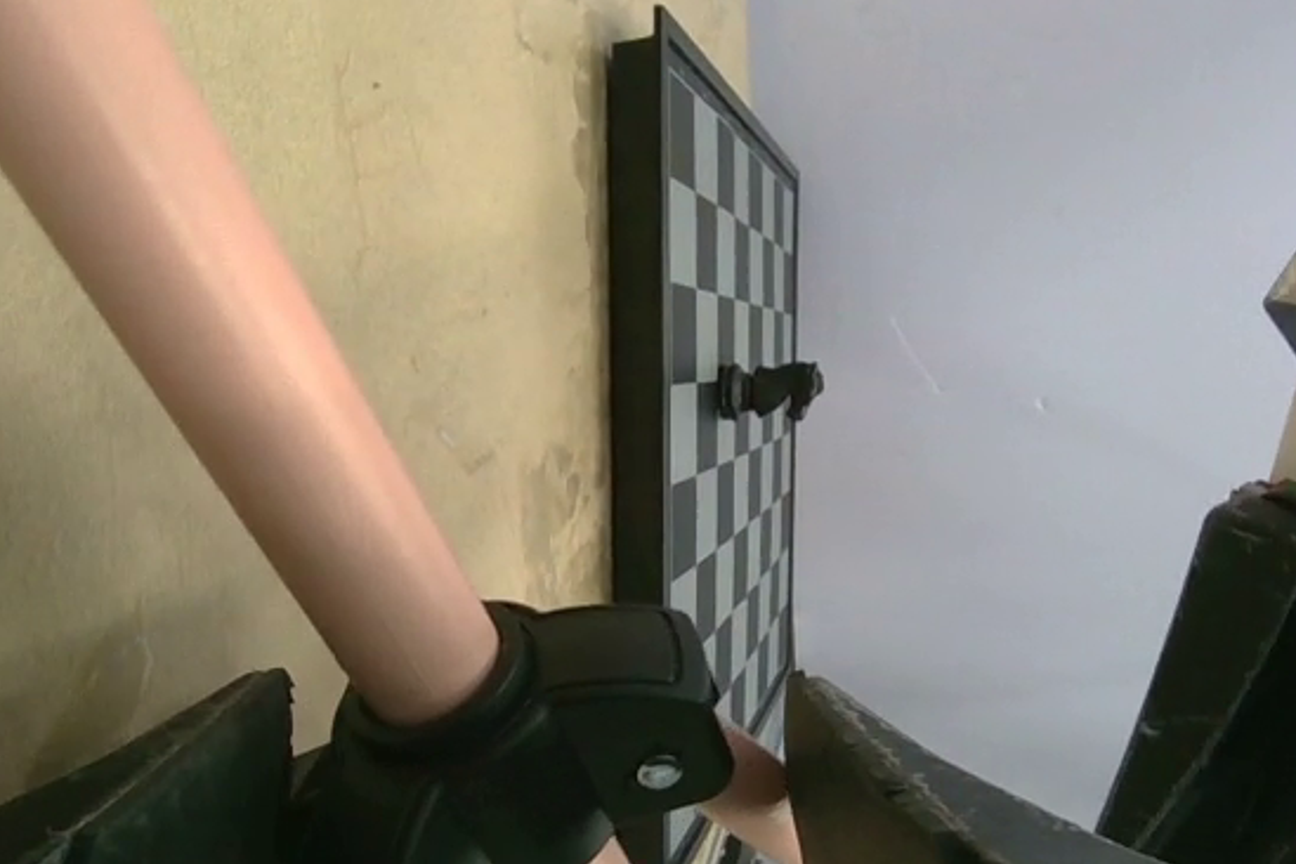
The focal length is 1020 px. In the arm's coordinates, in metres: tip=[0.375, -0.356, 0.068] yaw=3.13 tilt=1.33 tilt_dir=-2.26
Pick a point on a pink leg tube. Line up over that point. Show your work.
Pink leg tube: pixel (38, 36)
Going straight down, the gripper lands at: (205, 673)
Offset right in the picture ≈ -0.076 m
Offset up in the picture ≈ 0.063 m
Picture right, in the arm's axes = (cos(yaw), sin(yaw)) = (cos(3.13), sin(3.13)) = (-1.000, 0.012)
Picture up, in the arm's axes = (-sin(yaw), cos(yaw)) = (-0.012, -1.000)
Move = offset right × picture right + offset up × picture up = -0.076 × (-1.000, 0.012) + 0.063 × (-0.012, -1.000) = (0.075, -0.064) m
Target = tip + move = (0.375, -0.356) + (0.075, -0.064) = (0.450, -0.420) m
Distance to move = √(0.075² + (-0.064)²) = 0.099 m
Lined up before moving (within 0.02 m)? 0.099 ≥ 0.02, so no
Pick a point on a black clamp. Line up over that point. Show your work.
Black clamp: pixel (449, 815)
Going straight down, the gripper lands at: (205, 673)
Offset right in the picture ≈ -0.027 m (measured parallel to the ground, though from here the point appears right of the landing spot)
Offset up in the picture ≈ -0.011 m
Picture right, in the arm's axes = (cos(yaw), sin(yaw)) = (cos(3.13), sin(3.13)) = (-1.000, 0.012)
Picture up, in the arm's axes = (-sin(yaw), cos(yaw)) = (-0.012, -1.000)
Move = offset right × picture right + offset up × picture up = -0.027 × (-1.000, 0.012) + (-0.011) × (-0.012, -1.000) = (0.027, 0.011) m
Target = tip + move = (0.375, -0.356) + (0.027, 0.011) = (0.402, -0.345) m
Distance to move = √(0.027² + 0.011²) = 0.029 m
Lined up before moving (within 0.02 m)? 0.029 ≥ 0.02, so no
